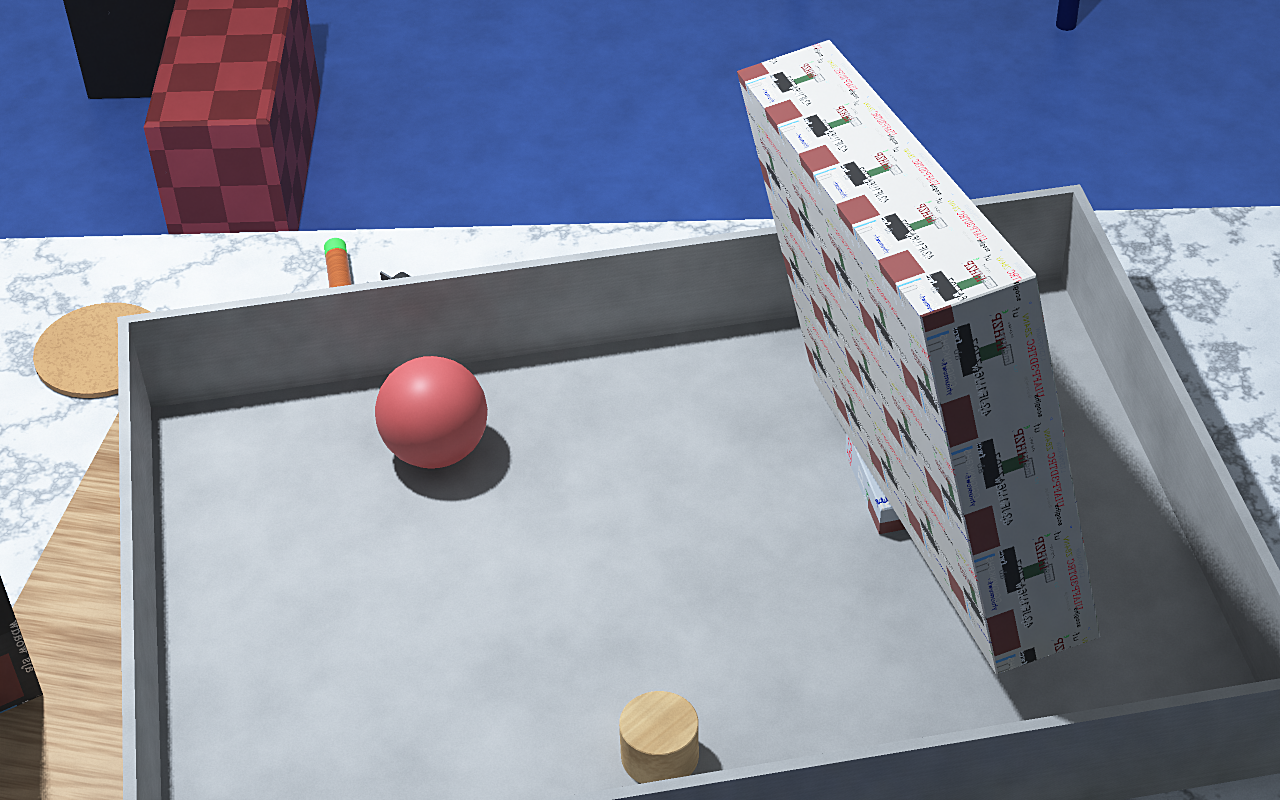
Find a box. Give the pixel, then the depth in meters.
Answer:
[926, 352], 0.976 meters

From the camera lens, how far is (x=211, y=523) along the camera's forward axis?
1.27m

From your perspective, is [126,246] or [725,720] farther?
[126,246]

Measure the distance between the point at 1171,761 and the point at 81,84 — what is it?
2.20 meters

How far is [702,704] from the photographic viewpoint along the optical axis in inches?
46.09

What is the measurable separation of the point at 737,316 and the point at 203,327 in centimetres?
33.4

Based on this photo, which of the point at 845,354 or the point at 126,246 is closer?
the point at 845,354

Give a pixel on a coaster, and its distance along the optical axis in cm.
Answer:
(83, 350), 138.2 cm

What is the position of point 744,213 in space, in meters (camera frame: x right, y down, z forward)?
(0.131, -0.234, 2.721)

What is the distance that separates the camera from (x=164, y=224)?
2736mm

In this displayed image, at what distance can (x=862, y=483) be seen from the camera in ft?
4.17

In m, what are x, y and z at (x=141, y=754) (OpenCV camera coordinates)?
(-0.251, 0.178, 1.088)

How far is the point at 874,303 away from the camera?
105.8 centimetres

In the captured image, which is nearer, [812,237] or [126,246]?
[812,237]

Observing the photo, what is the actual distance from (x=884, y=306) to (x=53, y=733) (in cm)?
50.8

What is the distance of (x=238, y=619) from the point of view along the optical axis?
1.22 meters

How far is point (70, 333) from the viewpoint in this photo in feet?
4.57

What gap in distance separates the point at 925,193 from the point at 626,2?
206.2 centimetres

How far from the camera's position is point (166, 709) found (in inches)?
46.38
